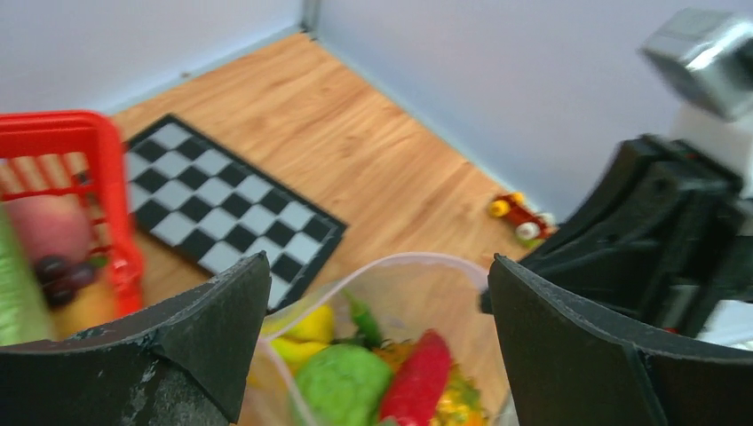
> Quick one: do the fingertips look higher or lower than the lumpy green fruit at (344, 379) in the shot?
Higher
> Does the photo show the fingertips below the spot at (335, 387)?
No
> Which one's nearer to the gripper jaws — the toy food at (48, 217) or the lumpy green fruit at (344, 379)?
Nearer: the lumpy green fruit
